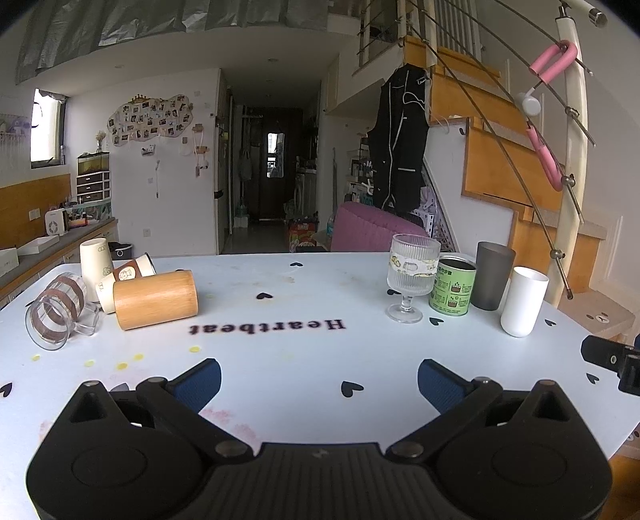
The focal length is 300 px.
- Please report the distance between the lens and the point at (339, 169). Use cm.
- Estimated at 251.8 cm.
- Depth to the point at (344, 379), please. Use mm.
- Estimated at 305 mm.
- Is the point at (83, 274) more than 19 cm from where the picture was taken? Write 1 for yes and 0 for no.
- 1
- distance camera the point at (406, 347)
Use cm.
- It's roughly 36.3 cm from the lens.
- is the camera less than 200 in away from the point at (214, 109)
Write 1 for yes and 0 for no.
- 1
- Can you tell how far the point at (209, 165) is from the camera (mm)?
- Depth: 2460 mm.
